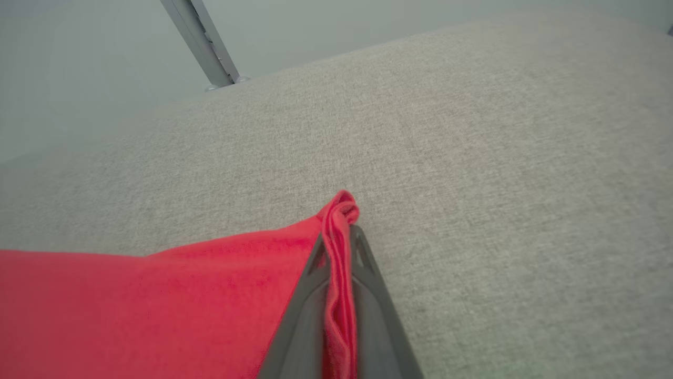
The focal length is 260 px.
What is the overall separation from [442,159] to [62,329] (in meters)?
0.182

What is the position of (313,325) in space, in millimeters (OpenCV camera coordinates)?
(-6, 29, 65)

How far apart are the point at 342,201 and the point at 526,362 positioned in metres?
0.084

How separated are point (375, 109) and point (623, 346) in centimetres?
15.2

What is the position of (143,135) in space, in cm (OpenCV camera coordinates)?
(-15.9, -6.2, 21.2)

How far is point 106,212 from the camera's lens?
0.499 feet

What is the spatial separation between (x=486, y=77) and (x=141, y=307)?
223 millimetres

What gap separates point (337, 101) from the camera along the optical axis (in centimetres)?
17.8

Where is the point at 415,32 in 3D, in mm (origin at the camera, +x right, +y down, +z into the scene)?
(150, -339, 488)

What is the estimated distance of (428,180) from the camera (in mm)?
122

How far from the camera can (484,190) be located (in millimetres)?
114

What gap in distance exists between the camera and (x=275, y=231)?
0.113 meters

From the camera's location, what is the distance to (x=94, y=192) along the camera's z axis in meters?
0.170

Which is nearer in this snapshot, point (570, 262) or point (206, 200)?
point (570, 262)

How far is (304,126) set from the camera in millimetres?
167

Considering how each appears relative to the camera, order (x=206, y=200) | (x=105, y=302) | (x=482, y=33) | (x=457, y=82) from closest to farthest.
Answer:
(x=105, y=302) < (x=206, y=200) < (x=457, y=82) < (x=482, y=33)

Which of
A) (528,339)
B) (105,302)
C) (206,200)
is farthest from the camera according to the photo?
(206,200)

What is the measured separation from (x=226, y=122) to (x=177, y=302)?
138 mm

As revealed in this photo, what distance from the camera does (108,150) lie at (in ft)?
0.683

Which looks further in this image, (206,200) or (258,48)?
(258,48)

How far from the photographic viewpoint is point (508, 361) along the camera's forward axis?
0.077 metres

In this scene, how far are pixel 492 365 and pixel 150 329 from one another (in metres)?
0.119

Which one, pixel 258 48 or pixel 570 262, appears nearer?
pixel 570 262
